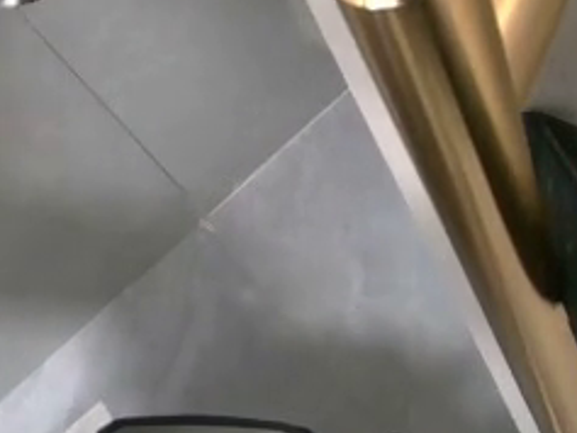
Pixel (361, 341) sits 823mm from the camera.
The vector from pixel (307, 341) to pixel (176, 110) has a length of 275mm.
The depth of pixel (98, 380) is 906mm.
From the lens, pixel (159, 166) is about 801mm away.
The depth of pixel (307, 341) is 845mm.
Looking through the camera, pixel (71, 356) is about 932mm away.
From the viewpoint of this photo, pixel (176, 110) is 759mm away.
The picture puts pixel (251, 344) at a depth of 866mm.
